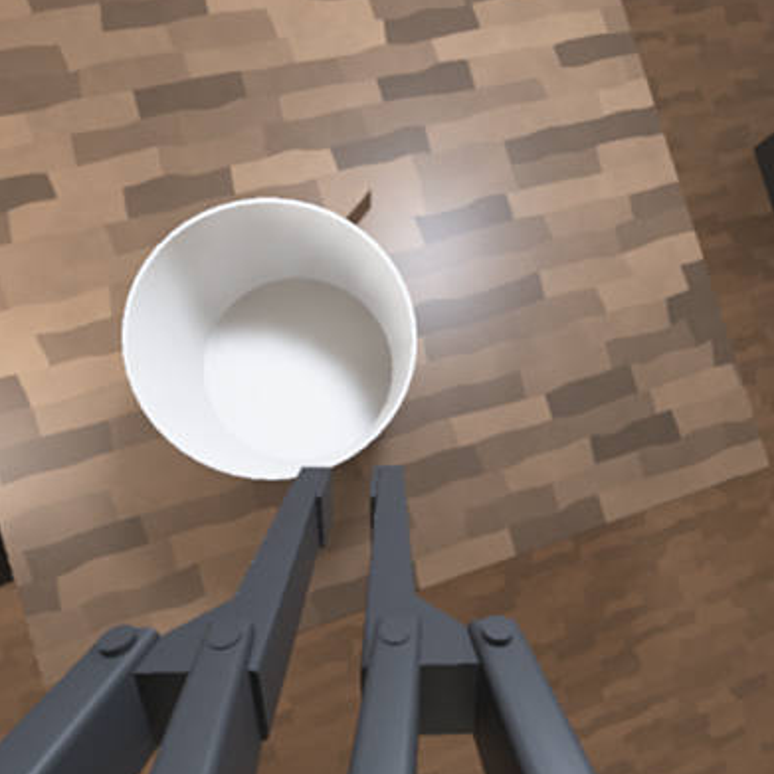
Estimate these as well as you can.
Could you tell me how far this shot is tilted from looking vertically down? 8 deg
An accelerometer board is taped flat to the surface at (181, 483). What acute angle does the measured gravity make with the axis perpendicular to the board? 0 deg
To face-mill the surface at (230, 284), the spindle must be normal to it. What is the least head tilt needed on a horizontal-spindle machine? 4 deg
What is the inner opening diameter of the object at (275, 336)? 22.7 cm
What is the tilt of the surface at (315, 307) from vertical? 90 deg
